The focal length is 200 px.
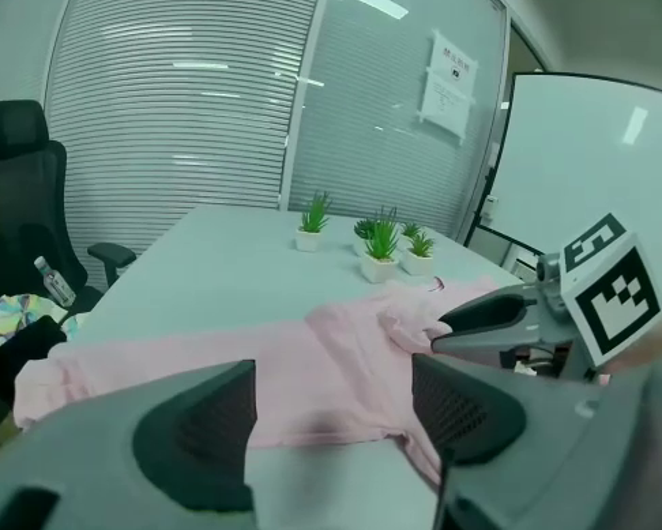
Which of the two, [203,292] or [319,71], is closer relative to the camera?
[203,292]

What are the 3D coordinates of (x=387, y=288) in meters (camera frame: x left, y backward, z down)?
(-0.098, -0.348, 0.040)

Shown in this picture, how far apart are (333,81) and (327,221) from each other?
546mm

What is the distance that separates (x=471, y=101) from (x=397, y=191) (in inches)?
26.67

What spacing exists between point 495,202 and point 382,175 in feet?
1.94

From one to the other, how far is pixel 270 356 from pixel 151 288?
204 mm

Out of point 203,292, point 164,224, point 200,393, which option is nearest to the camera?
point 200,393

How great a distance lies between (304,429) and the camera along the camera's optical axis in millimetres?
135

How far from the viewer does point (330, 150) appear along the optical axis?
29.42 inches

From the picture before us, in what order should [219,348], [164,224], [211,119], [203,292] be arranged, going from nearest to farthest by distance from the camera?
[219,348]
[203,292]
[211,119]
[164,224]

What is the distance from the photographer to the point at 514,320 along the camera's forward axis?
0.467 ft

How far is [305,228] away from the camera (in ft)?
1.38

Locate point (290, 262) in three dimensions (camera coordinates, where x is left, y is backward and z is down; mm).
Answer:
(76, -384, -5)

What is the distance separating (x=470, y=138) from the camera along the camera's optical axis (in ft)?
2.95

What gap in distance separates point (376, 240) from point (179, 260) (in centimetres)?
34.9

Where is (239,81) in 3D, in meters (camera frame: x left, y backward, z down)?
(0.314, -0.522, -0.628)

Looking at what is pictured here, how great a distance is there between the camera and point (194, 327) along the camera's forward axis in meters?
0.20

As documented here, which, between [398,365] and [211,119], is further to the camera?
[211,119]

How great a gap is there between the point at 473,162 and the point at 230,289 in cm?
135.8

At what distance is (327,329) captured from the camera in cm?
22.6

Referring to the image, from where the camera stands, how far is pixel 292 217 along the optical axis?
68.2 centimetres

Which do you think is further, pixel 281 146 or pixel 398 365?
pixel 281 146

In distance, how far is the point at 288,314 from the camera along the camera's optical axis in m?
0.26
